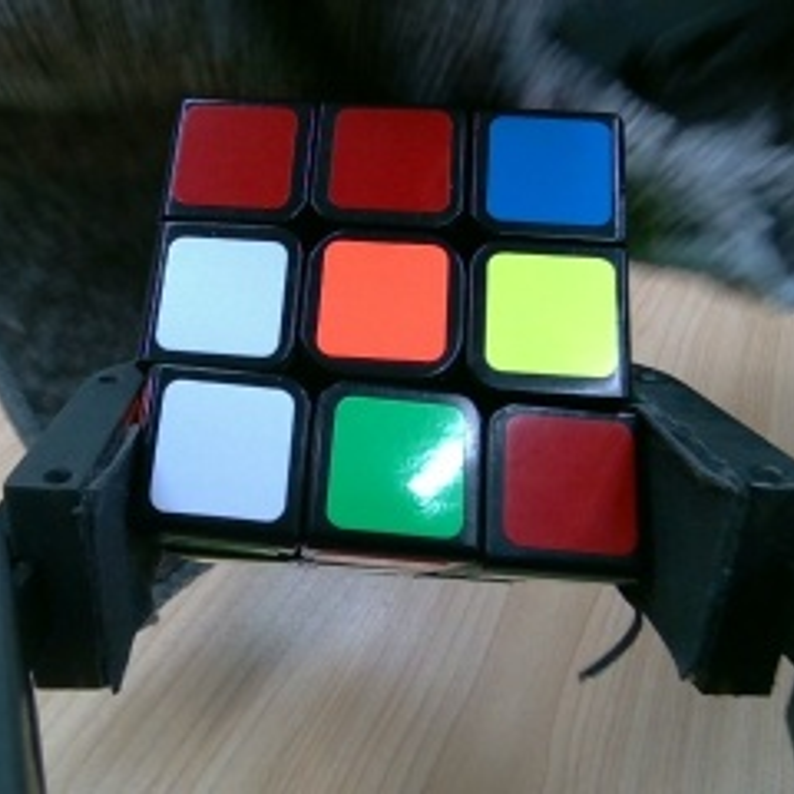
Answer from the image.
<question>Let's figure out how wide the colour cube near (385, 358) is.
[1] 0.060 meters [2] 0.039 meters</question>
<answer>[1]</answer>
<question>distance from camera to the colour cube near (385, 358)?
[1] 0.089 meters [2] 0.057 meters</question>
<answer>[1]</answer>
